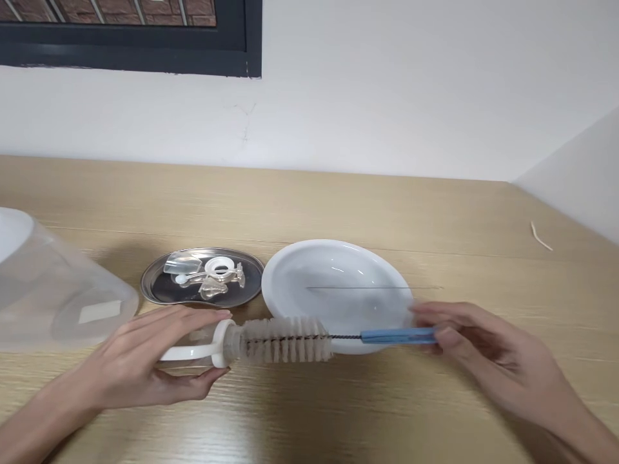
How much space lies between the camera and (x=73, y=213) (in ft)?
1.253

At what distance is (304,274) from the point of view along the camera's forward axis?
30.9 cm

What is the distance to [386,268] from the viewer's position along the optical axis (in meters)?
0.329

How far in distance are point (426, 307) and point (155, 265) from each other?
0.377 metres

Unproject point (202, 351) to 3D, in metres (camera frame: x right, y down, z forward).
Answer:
(-0.094, 0.140, 0.161)

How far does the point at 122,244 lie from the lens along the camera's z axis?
324 millimetres

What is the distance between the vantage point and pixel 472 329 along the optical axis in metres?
0.233

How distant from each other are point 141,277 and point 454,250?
0.592 metres

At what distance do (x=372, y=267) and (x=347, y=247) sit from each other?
2.05 inches

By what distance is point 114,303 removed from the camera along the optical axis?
24.2 centimetres

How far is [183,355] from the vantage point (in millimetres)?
153

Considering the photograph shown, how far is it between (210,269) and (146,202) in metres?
0.326

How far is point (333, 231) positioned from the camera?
456 mm

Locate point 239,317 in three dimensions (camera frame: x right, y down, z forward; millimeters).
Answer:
(-102, 166, 279)

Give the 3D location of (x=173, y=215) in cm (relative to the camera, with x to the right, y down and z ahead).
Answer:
(-32.2, -5.3, 42.0)

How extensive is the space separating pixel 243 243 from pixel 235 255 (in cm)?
5.8

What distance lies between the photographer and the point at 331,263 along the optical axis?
314mm
